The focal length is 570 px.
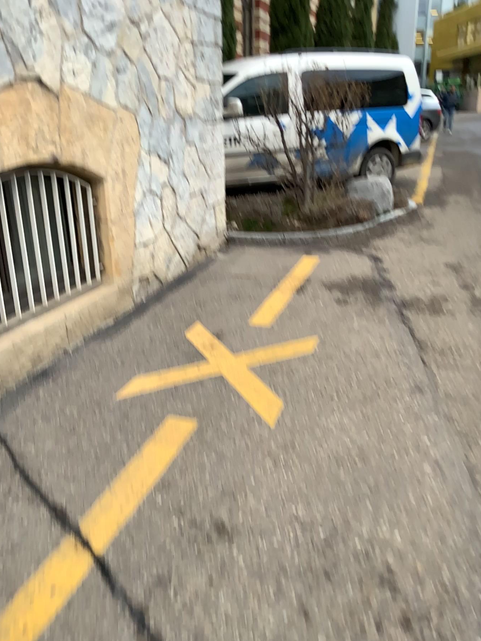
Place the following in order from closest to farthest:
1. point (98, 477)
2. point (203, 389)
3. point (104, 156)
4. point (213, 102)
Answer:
point (98, 477), point (203, 389), point (104, 156), point (213, 102)

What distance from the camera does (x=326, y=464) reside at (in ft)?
7.57

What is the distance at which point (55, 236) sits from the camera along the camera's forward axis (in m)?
3.15

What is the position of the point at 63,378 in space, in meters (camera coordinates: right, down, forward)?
(-0.93, 0.31, 2.99)

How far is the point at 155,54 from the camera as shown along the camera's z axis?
3.82m

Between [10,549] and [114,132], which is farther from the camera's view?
[114,132]

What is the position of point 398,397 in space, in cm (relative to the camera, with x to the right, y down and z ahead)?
(78, 38, 282)

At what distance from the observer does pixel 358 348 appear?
3.37m

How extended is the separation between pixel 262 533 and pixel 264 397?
0.84m

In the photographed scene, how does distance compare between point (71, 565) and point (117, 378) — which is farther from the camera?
point (117, 378)

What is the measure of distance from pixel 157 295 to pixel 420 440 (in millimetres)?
2395

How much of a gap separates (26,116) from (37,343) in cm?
114

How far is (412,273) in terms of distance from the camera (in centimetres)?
478

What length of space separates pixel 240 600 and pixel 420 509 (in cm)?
76

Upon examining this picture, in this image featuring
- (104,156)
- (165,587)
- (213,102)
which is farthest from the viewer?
(213,102)

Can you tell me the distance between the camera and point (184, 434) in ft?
8.21

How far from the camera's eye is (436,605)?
1.66 metres

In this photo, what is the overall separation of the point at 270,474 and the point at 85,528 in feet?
2.36

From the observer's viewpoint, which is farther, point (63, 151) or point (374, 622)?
point (63, 151)

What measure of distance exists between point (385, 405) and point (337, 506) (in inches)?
32.0

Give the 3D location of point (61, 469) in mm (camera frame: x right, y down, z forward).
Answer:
(-718, 598, 2275)

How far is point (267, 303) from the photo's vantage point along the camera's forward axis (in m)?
4.12

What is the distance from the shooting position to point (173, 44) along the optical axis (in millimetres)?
4066
